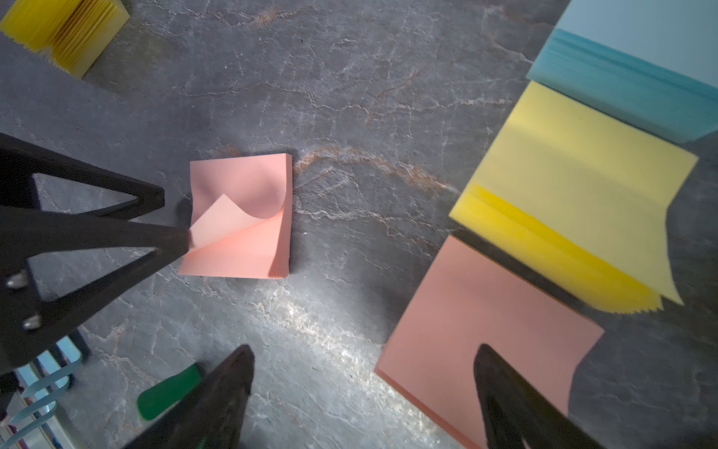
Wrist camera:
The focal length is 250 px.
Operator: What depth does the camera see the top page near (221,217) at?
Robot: 6.3 inches
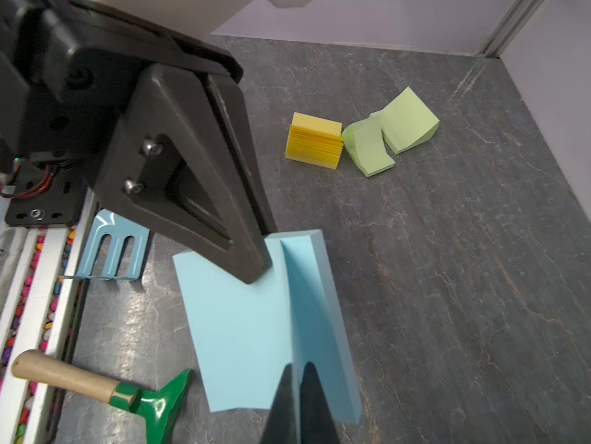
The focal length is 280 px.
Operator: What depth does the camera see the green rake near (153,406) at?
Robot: 10.1 inches
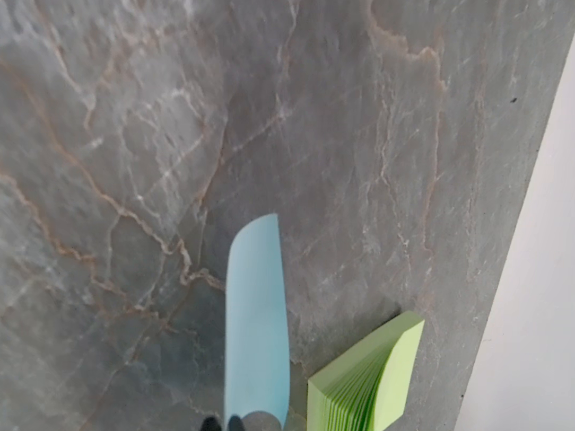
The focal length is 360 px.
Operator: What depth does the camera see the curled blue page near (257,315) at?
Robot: 5.1 inches
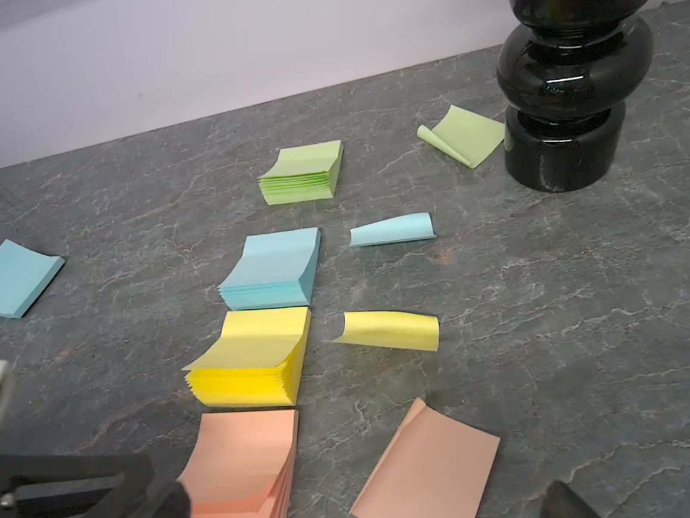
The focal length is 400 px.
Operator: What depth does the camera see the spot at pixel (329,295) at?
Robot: 13.8 inches
